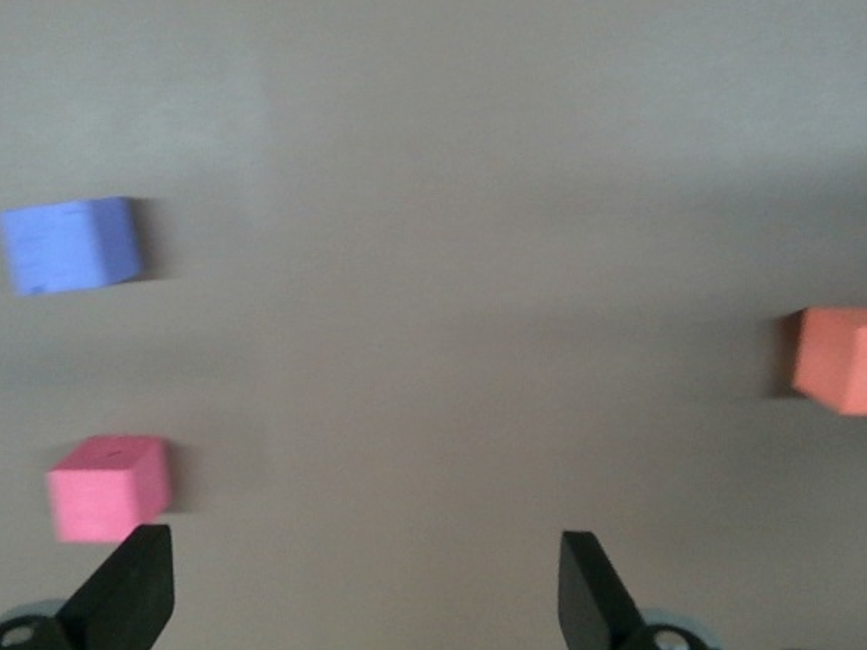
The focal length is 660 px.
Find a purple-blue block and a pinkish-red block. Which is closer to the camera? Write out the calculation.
Purple-blue block: pixel (68, 242), depth: about 43.5 cm
Pinkish-red block: pixel (112, 488), depth: about 48.1 cm
Compare the depths: 43.5 < 48.1
Answer: purple-blue block
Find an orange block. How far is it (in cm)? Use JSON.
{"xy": [864, 361], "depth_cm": 43.9}
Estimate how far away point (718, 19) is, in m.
0.447
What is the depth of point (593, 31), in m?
0.451
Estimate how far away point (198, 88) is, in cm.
46.7
